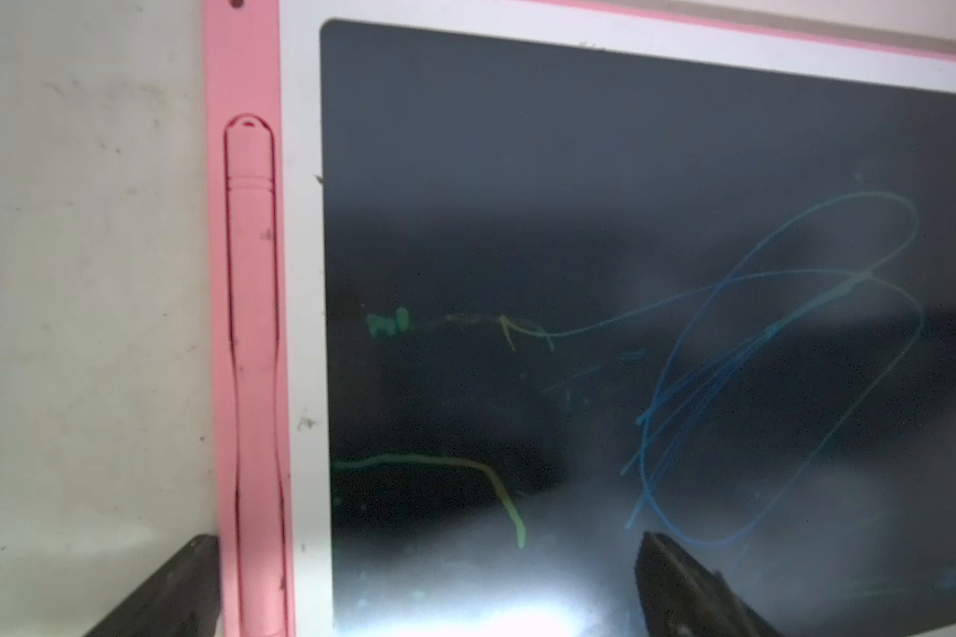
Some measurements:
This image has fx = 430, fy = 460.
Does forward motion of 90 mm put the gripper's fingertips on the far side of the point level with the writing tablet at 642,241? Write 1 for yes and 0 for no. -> 1
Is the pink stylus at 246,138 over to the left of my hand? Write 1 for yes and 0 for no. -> 1
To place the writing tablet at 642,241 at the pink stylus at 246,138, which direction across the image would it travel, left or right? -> Left
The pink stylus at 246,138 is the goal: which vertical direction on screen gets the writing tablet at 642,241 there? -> Up
